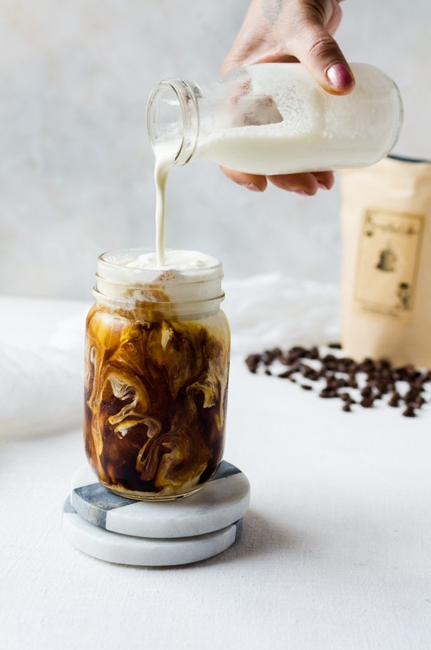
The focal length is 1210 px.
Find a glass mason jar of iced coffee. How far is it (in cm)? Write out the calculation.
Location: (156, 374)
Opposite edges: (152, 499), (154, 253)
Size in pixels = √((154 - 152)² + (499 - 253)²) = 246 px
Real size ≈ 13.1 cm
Distance = focal length · real size / size in pixels = 1210 · 13.1 / 246 = 64.4 cm
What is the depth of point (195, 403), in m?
0.648
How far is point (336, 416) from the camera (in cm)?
88.6
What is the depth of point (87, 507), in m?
0.656
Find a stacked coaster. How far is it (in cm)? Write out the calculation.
Location: (156, 521)
Opposite edges: (63, 526), (243, 514)
Size in pixels = √((243 - 63)² + (526 - 514)²) = 180 px
Real size ≈ 9.8 cm
Distance = focal length · real size / size in pixels = 1210 · 9.8 / 180 = 65.9 cm
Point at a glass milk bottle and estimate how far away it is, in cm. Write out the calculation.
Location: (276, 119)
Opposite edges: (147, 119), (401, 119)
Size in pixels = 401 - 147 = 254 px
Real size ≈ 14.3 cm
Distance = focal length · real size / size in pixels = 1210 · 14.3 / 254 = 68.1 cm
